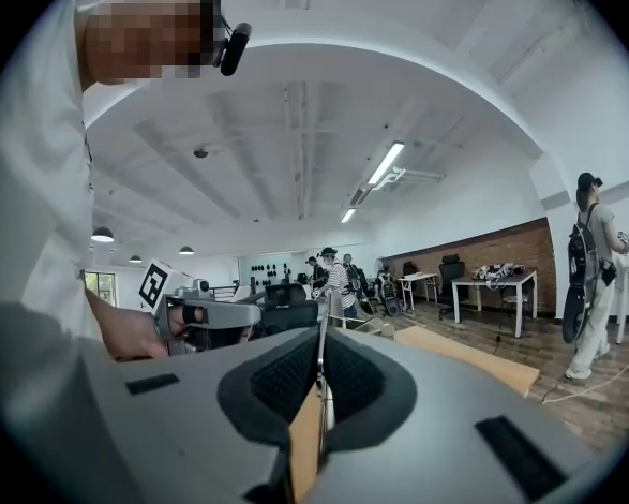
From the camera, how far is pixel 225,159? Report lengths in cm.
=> Estimated at 290.2 cm.
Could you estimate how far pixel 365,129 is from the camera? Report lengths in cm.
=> About 226.9 cm.
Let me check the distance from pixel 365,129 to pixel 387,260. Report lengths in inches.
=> roughly 174.4 in
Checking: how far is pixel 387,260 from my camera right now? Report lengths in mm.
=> About 5551 mm.
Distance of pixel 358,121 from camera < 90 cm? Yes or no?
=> no
